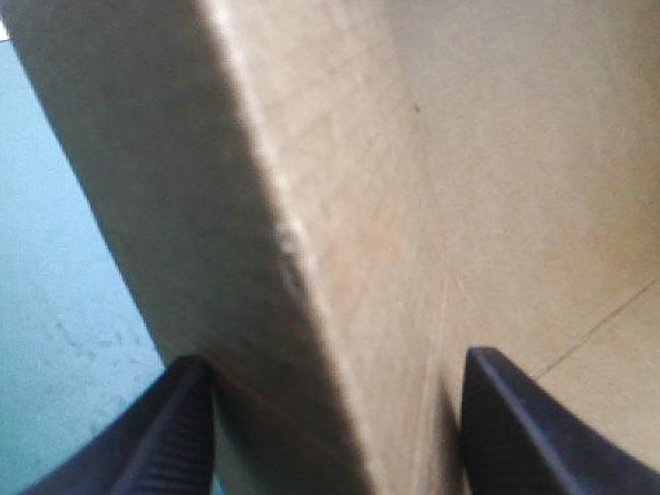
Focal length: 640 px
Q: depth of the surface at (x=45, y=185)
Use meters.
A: The depth is 0.448 meters.
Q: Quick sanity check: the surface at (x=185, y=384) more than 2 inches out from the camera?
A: yes
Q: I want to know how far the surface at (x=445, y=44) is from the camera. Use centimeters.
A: I'd estimate 17.5 centimeters.
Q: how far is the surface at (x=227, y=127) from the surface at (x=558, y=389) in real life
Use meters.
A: It comes to 0.165 meters.
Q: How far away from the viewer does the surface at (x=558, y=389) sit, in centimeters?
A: It's roughly 20.4 centimeters from the lens.
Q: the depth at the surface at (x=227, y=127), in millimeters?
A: I'd say 75 millimeters.
